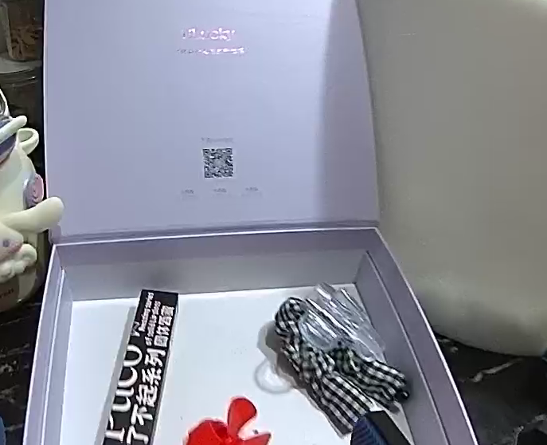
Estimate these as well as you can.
Input: Is the distance from the camera to pixel (352, 294) smaller than the distance from the camera to pixel (459, 434)?
Output: No
Input: what is distance of pixel (346, 141) to the camera
(in inches)
Output: From where the picture was taken, pixel (346, 141) is about 13.3 inches away.
Input: Pixel (317, 272) to pixel (459, 434), how far, in inches?
Output: The distance of pixel (317, 272) from pixel (459, 434) is about 6.4 inches.
Input: Is pixel (525, 75) located more distant from the camera compared to pixel (346, 199)?
Output: No
Input: distance from camera to pixel (385, 35), in inches?
Output: The z-distance from the camera to pixel (385, 35) is 12.8 inches.
Input: If you measured straight from pixel (346, 141) to pixel (525, 75) with a ruler, what would you get, in inches?
Output: The distance from pixel (346, 141) to pixel (525, 75) is 5.3 inches.
Input: What's the as-the-crow-flies distance from pixel (346, 199) to pixel (352, 294), in inches?
Output: Pixel (346, 199) and pixel (352, 294) sit about 2.9 inches from each other.
